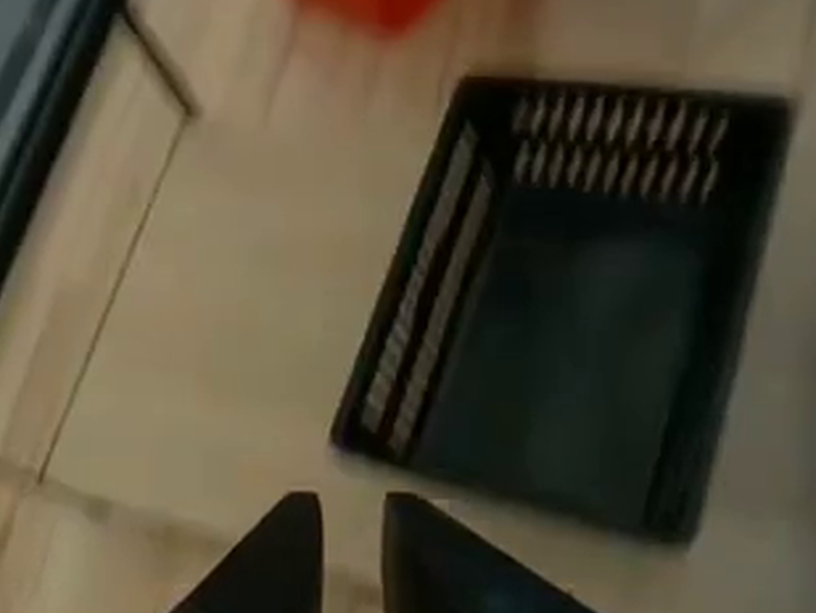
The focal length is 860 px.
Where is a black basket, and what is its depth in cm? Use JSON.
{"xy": [547, 360], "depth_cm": 32.7}
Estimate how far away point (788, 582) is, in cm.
27.8
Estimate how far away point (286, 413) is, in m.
0.359
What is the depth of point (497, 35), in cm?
44.5
